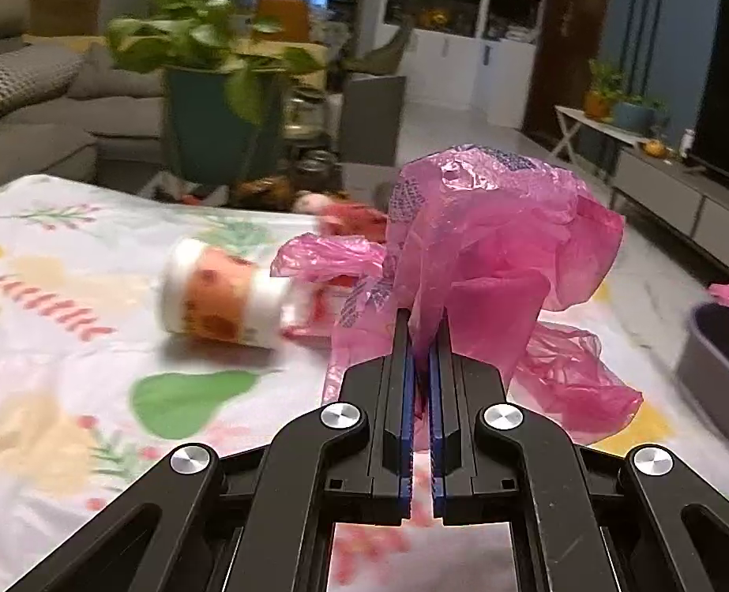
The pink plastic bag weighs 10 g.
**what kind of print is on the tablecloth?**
colorful leaves and plant sprigs

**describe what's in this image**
A black two-fingered gripper holds a crumpled pink plastic bag over a table with a cup lying on its side, with a living room behind.

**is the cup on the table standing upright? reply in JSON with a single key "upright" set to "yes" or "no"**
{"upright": "no"}

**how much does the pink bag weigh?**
10 g

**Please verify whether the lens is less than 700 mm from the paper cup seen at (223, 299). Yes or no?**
yes

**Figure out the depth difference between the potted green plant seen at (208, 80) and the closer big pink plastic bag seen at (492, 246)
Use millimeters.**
390 mm

